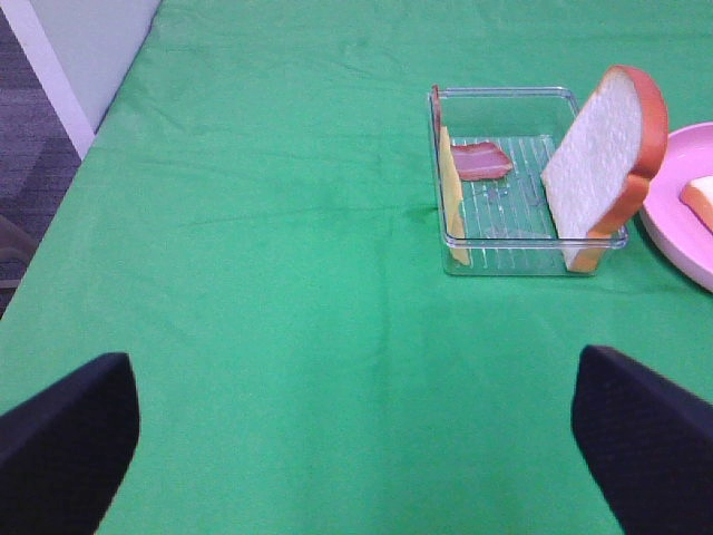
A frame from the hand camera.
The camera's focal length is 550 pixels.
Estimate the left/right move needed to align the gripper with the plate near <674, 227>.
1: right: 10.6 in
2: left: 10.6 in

1

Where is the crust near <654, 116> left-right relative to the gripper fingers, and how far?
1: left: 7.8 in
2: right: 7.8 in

2

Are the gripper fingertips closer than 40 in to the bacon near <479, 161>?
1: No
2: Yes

2

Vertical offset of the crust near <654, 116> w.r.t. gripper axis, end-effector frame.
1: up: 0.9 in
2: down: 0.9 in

1

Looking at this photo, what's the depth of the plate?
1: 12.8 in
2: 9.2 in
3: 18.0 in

3

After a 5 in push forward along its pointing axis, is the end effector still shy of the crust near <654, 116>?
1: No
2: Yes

2

